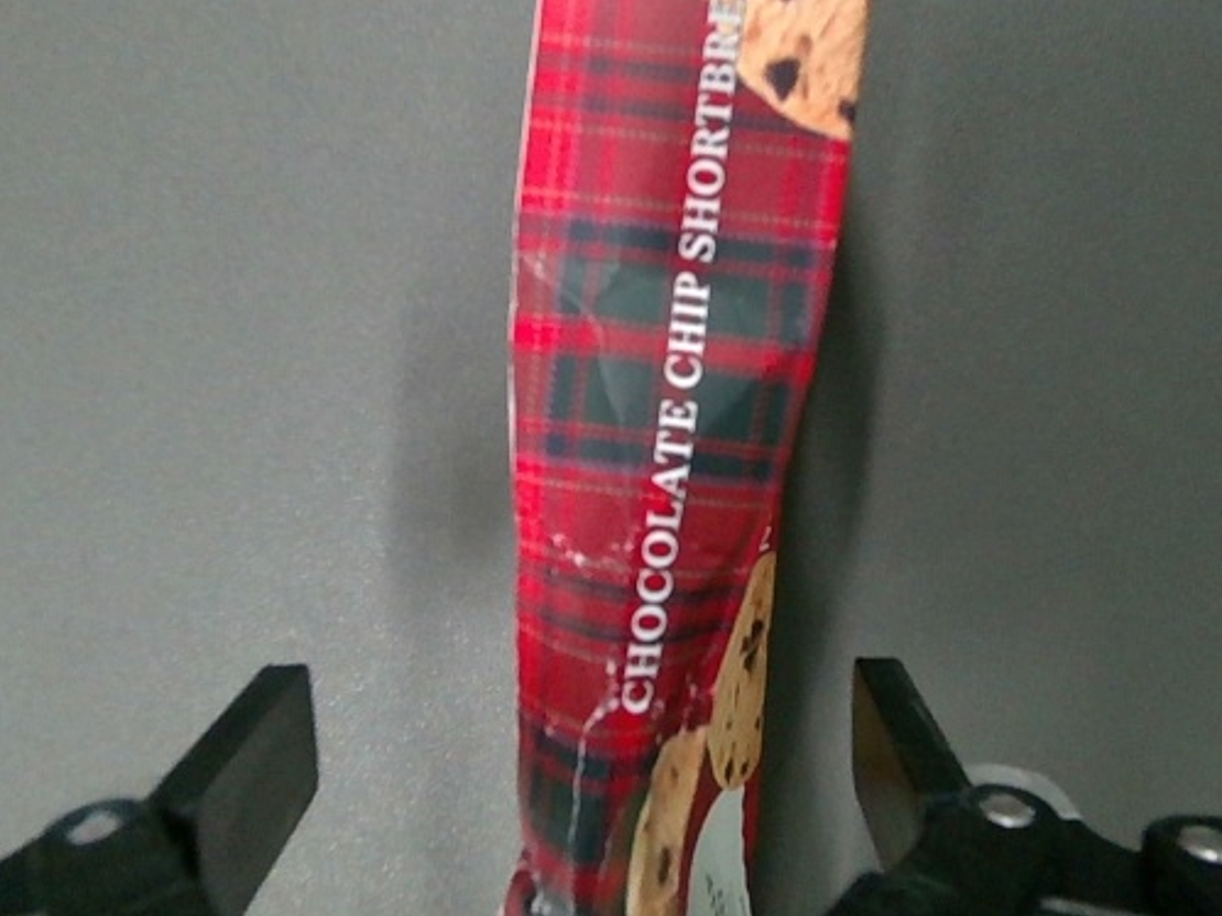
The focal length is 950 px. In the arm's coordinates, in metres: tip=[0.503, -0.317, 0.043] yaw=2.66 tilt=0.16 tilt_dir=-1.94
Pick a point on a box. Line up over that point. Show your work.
Box: pixel (679, 375)
Where the gripper would land: (575, 667)
Gap right in the picture ≈ 0.017 m
Gap up in the picture ≈ 0.051 m
Picture right, in the arm's axes = (cos(yaw), sin(yaw)) = (cos(2.66), sin(2.66)) = (-0.886, 0.463)
Picture up, in the arm's axes = (-sin(yaw), cos(yaw)) = (-0.463, -0.886)
Move = gap right × picture right + gap up × picture up = 0.017 × (-0.886, 0.463) + 0.051 × (-0.463, -0.886) = (-0.039, -0.037) m
New position = tip + move = (0.503, -0.317) + (-0.039, -0.037) = (0.464, -0.354) m
Distance to move = √((-0.039)² + (-0.037)²) = 0.054 m
Lined up already (within 0.02 m)? 0.054 ≥ 0.02, so no
